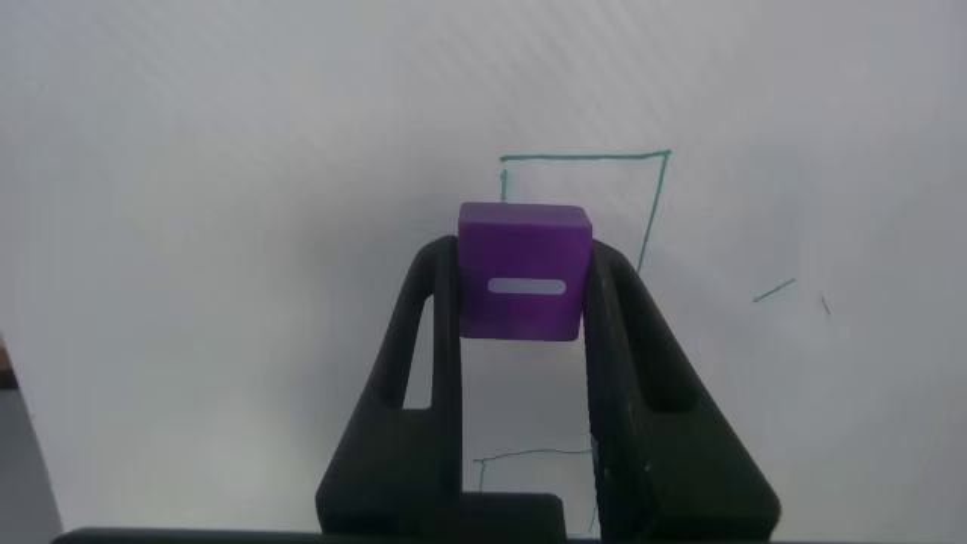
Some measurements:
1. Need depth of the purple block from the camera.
Somewhere near 0.109 meters.
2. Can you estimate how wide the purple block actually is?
Somewhere near 0.029 meters.
